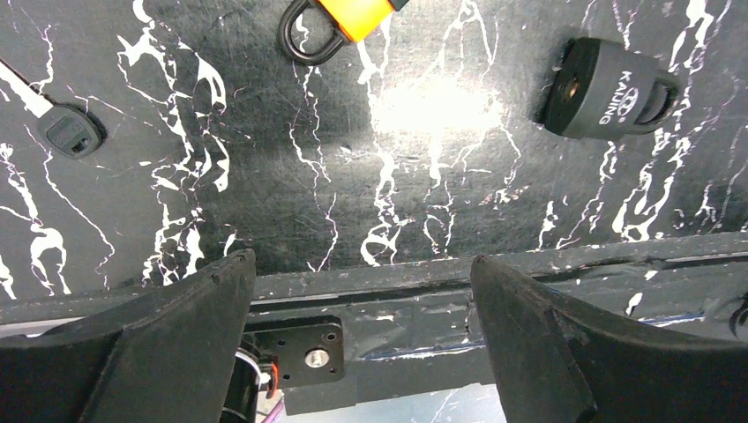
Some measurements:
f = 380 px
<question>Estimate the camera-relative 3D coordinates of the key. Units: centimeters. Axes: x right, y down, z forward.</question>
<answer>(-16.5, -4.8, 20.6)</answer>
